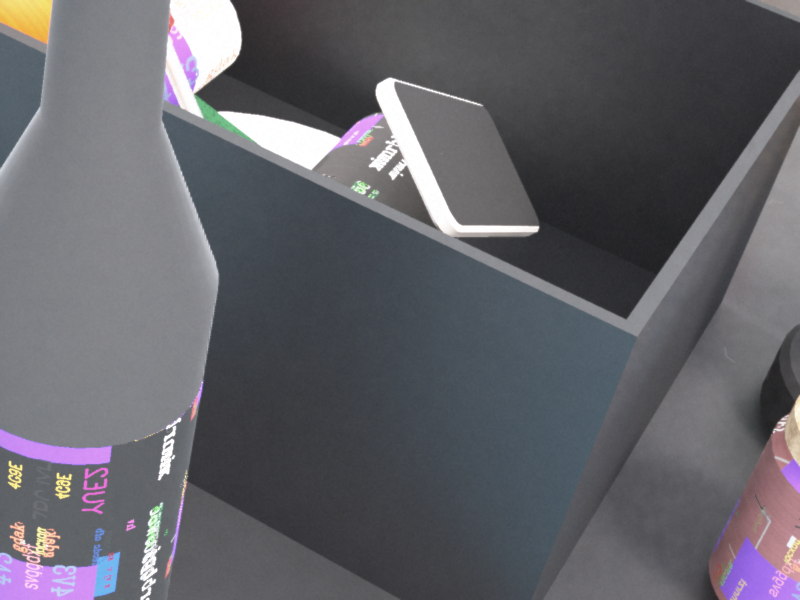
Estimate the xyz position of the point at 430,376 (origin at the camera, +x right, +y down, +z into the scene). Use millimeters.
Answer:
(11, 28, 520)

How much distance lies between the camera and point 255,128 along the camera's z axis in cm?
80.6

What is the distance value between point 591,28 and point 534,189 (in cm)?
10.4

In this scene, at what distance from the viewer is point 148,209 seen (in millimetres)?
383

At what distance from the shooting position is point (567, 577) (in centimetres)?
61.4

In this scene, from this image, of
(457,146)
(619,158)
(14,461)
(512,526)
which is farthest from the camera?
(619,158)

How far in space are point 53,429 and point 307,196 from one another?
0.142 meters

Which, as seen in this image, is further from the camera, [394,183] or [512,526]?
[394,183]

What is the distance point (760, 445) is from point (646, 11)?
0.226 m

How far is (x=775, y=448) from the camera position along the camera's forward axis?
0.579m

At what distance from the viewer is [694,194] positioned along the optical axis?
0.769 meters

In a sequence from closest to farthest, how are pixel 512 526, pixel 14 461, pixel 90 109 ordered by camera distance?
1. pixel 90 109
2. pixel 14 461
3. pixel 512 526

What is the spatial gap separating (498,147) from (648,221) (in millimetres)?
125

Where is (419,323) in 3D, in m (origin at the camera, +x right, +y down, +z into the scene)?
(0.007, 0.008, 0.511)

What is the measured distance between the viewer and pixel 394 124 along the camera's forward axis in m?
0.586

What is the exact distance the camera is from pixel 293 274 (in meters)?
0.527

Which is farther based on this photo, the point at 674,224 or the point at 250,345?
the point at 674,224

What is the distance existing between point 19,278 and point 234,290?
16.7 cm

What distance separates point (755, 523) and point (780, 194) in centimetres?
37.0

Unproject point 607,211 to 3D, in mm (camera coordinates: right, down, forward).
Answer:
(115, -49, 798)

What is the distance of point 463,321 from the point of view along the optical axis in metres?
0.501

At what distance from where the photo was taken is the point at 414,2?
79.1 cm
